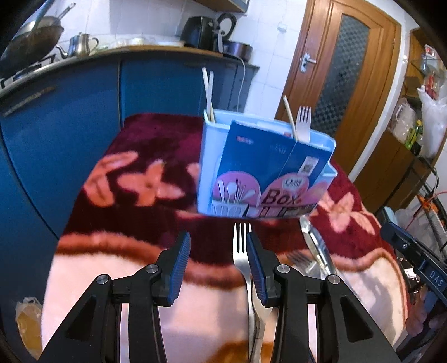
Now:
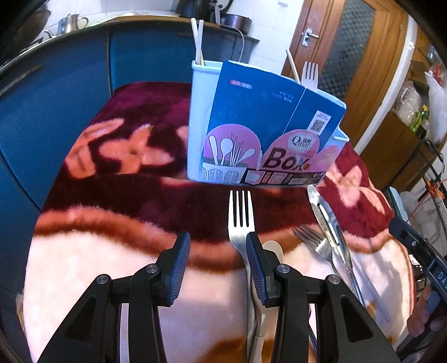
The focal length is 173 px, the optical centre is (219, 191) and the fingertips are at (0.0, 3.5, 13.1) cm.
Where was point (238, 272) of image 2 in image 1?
[241, 289]
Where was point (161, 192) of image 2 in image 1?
[176, 223]
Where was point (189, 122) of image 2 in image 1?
[201, 166]
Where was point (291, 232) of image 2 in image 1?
[285, 257]
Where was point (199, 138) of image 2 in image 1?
[210, 181]
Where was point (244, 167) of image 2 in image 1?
[246, 204]
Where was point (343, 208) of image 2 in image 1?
[333, 234]
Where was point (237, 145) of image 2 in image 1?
[241, 187]
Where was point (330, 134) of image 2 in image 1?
[318, 173]
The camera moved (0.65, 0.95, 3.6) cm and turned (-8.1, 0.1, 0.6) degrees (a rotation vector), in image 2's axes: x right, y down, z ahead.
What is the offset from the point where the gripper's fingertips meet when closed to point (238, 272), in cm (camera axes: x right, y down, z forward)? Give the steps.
Same point in image 1: (241, 289)
Lens distortion: too large to triangulate
Depth by eye ≈ 12.6 cm
Right of the camera ≈ 1.5 cm
Down from the camera ≈ 6.4 cm
Offset = (right, down, depth) - fingertips = (1.5, 6.4, 12.6) - (0.0, 3.5, 13.1) = (1.5, 2.9, -0.5) cm
Between the fingers? no
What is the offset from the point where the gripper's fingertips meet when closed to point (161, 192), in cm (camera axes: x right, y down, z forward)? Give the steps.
Same point in image 1: (176, 223)
Lens distortion: small
Without the rotation = (176, 223) rotated by (8.1, -0.1, -0.6) degrees = (177, 199)
Parallax in x = 177 - 161 = 16 px
Pixels from centre = 177 - 219 = -42 px
Depth = (focal length · move right - pixels from centre · move ahead) / parallax = (173 · 0.65 - (-42) · 3.6) / 16 = (112.45 - (-151.2)) / 16 = 263.65 / 16 = 16.5 cm
Right of the camera ≈ -5.8 cm
Down from the camera ≈ 0.1 cm
Offset = (right, down, depth) - fingertips = (-5.8, 0.1, 16.5) - (0.0, 3.5, 13.1) = (-5.8, -3.4, 3.4) cm
Between the fingers? no
